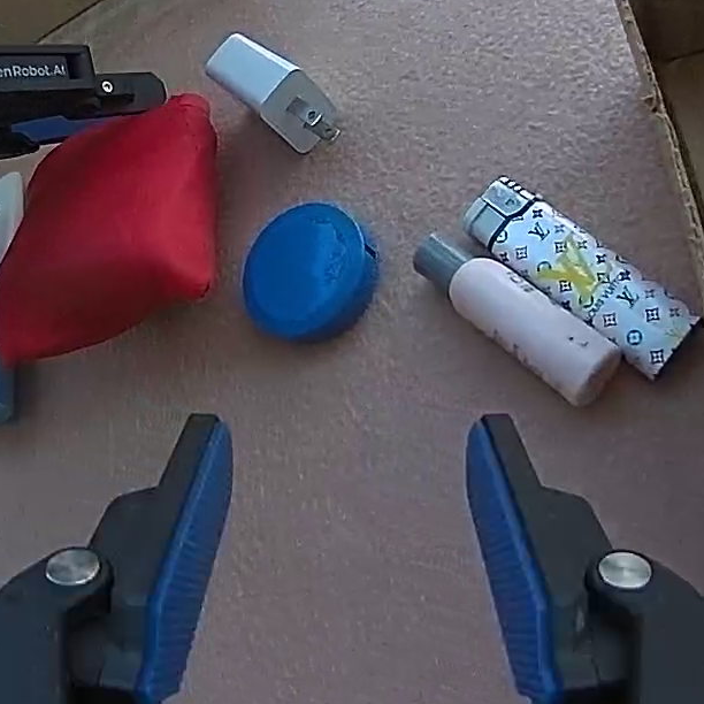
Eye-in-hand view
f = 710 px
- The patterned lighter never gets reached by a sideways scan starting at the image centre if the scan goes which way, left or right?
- Left
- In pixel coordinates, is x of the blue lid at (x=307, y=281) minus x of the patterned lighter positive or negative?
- Negative
